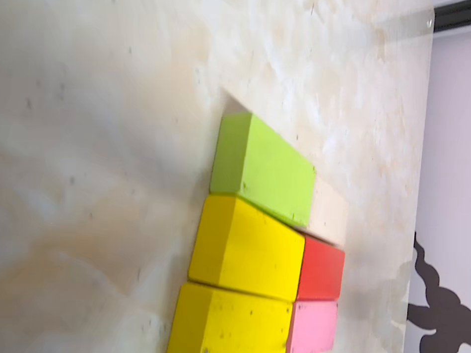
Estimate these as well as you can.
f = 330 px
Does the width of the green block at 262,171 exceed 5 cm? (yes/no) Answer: No.
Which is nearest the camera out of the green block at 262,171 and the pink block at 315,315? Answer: The green block.
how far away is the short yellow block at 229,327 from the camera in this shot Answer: Approximately 11.4 cm.
